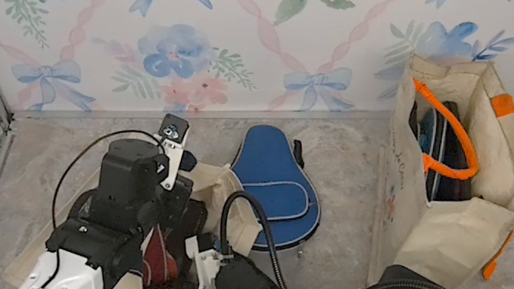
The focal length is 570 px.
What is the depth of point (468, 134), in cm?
95.6
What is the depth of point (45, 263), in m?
0.552
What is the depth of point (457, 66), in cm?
96.5
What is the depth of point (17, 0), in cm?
104.7
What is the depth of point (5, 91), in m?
1.216
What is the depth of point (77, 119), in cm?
122.5
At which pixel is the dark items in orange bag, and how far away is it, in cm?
(439, 141), 93.2 cm
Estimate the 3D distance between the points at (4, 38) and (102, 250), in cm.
71.3
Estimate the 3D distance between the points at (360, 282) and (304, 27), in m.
0.493
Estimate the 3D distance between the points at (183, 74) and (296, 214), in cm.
39.5
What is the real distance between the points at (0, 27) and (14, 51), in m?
0.060
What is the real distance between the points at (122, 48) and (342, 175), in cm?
51.1
